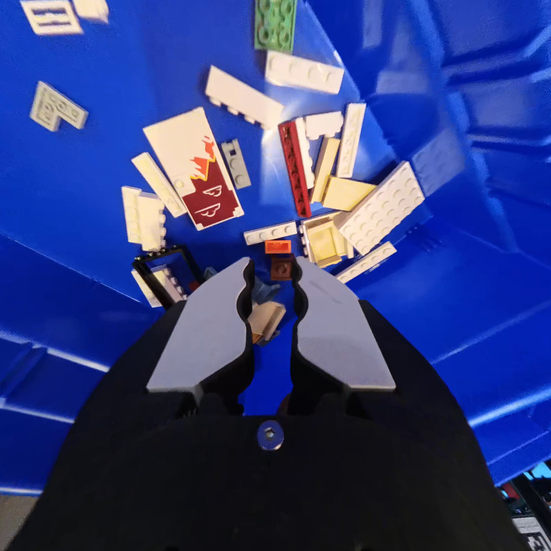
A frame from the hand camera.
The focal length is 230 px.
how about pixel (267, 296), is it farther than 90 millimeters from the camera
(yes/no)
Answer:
Yes
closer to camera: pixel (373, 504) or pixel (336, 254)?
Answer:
The nearer one is pixel (373, 504).
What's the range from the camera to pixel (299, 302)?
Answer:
Close to 101 millimeters.
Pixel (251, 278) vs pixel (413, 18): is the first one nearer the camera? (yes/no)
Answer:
No
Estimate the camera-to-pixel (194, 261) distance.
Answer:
Roughly 138 millimeters.
